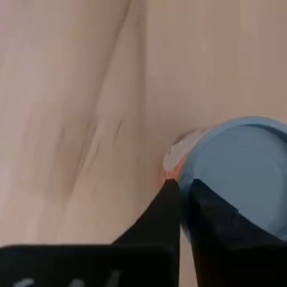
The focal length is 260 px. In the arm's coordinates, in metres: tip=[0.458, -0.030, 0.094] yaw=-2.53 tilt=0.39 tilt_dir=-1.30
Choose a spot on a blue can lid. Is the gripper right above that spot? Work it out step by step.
Blue can lid: at (258, 177)
Going straight down, the gripper lands at: (155, 168)
Offset right in the image ≈ 0.033 m
Offset up in the image ≈ 0.004 m
Image right, in the arm's axes = (cos(yaw), sin(yaw)) = (cos(-2.53), sin(-2.53)) = (-0.819, -0.574)
Image up, in the arm's axes = (-sin(yaw), cos(yaw)) = (0.574, -0.819)
Move = offset right × image right + offset up × image up = 0.033 × (-0.819, -0.574) + 0.004 × (0.574, -0.819) = (-0.025, -0.022) m
New position = tip + move = (0.458, -0.030) + (-0.025, -0.022) = (0.433, -0.052) m
Distance to move = √((-0.025)² + (-0.022)²) = 0.033 m
Lined up (within 0.02 m)? 0.033 ≥ 0.02, so no
